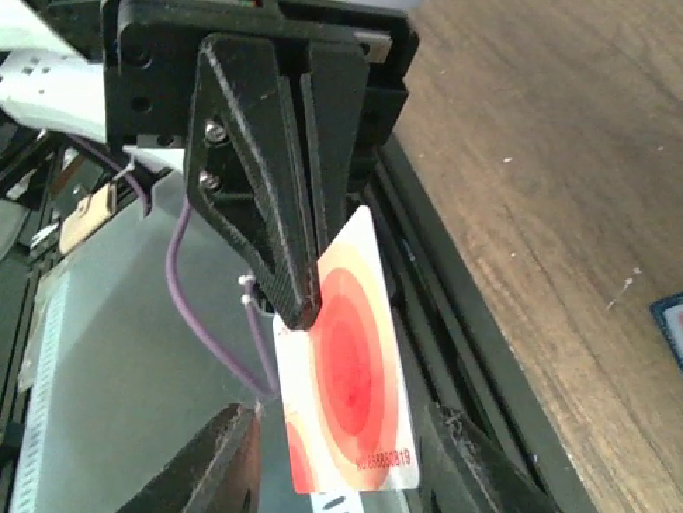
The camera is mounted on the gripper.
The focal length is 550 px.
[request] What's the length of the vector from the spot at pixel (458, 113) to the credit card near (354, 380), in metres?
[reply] 0.421 metres
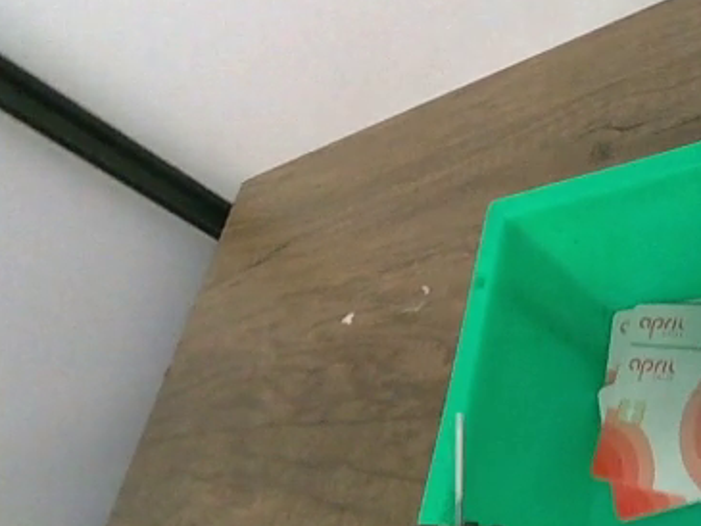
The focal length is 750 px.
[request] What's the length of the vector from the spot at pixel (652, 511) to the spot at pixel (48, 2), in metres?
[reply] 0.506 metres
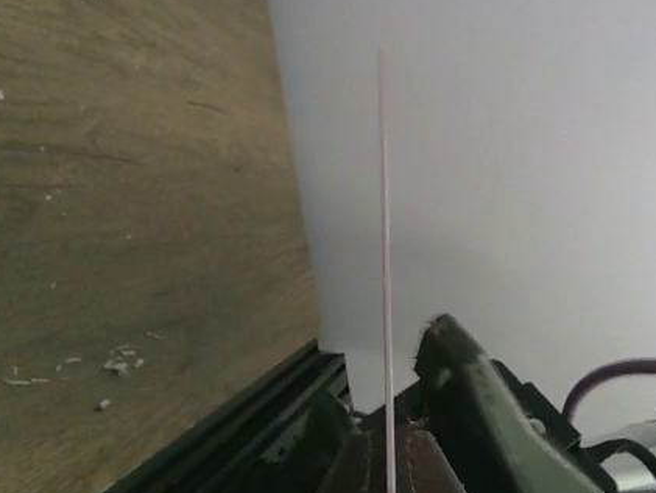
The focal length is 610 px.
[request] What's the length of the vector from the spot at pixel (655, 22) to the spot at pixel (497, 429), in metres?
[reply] 0.686 metres
